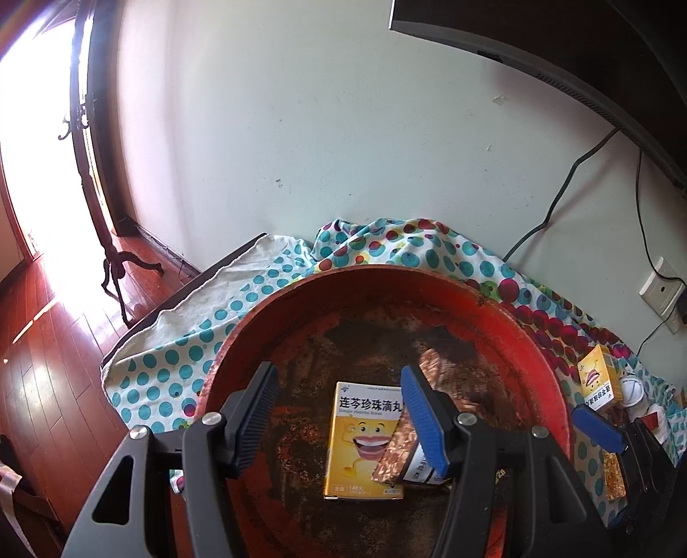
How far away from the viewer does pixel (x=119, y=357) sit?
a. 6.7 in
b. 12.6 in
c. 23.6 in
b
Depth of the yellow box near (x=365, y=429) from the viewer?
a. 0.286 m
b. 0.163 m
b
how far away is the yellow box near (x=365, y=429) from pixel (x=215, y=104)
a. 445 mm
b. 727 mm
b
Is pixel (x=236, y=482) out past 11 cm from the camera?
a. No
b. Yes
b
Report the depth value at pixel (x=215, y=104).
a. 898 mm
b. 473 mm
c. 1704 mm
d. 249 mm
b
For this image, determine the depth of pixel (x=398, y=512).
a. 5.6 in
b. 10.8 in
a
